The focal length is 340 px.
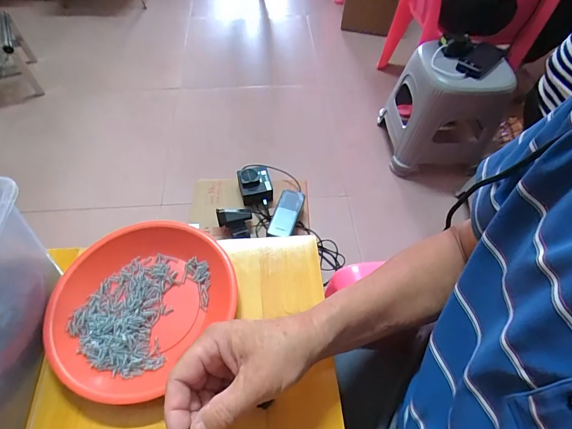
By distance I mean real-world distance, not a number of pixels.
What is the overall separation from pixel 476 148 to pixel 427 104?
28.0 cm

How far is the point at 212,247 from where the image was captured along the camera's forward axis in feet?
1.327

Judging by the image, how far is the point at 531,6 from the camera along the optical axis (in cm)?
102.4

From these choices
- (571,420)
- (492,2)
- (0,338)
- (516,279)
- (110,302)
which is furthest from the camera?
(492,2)

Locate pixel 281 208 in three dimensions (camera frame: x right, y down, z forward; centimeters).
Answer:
(-1.0, -1.2, 73.0)

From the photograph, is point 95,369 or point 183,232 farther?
point 183,232

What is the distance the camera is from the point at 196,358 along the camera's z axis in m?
0.261

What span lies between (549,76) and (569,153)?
2.243 feet

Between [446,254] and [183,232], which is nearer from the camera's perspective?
[446,254]

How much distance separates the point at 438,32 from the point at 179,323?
1.215 m

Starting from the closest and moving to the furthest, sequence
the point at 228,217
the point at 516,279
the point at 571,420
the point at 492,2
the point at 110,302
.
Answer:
the point at 571,420, the point at 516,279, the point at 110,302, the point at 228,217, the point at 492,2

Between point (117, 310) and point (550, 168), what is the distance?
16.59 inches

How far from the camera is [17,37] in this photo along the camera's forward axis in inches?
59.24

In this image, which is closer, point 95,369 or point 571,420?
point 571,420

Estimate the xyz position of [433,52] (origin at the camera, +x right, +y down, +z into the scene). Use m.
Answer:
(0.441, -0.484, 1.013)

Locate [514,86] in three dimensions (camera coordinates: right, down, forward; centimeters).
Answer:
(68.7, -38.5, 102.2)

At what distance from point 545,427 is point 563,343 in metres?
0.051

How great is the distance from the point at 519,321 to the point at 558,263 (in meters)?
0.049

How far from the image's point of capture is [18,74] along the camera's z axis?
1.254 meters

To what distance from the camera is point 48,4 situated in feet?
6.122

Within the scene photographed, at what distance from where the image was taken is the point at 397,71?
1682mm

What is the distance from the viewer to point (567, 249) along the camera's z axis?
205 mm

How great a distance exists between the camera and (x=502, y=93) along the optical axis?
1030mm
